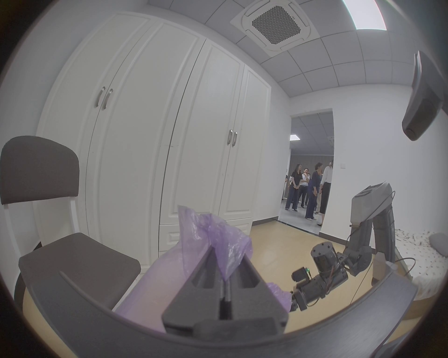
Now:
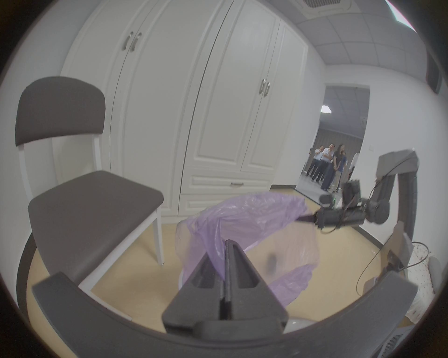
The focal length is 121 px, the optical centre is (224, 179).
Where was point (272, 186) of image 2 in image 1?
[253, 223]
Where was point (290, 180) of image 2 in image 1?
[270, 214]
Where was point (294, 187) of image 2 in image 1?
[276, 218]
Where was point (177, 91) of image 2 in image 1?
[148, 152]
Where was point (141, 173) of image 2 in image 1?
[117, 233]
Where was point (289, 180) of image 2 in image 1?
[269, 214]
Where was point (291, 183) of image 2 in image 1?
[273, 215]
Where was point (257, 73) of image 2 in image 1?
[224, 124]
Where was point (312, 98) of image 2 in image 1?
[280, 133]
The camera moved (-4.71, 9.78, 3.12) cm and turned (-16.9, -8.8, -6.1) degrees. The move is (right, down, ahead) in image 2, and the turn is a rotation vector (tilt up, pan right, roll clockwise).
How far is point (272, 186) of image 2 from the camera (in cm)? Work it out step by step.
Same point in image 1: (253, 223)
Lens distortion: small
Without the rotation = (253, 223) rotated by (16.9, 8.8, 6.1) degrees = (268, 190)
Disparity in x = 268 - 272 = -4 px, too small to triangulate
Depth ≈ 205.2 cm
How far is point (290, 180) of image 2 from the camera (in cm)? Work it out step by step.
Same point in image 1: (270, 214)
Lens distortion: too large to triangulate
Depth ≈ 227.3 cm
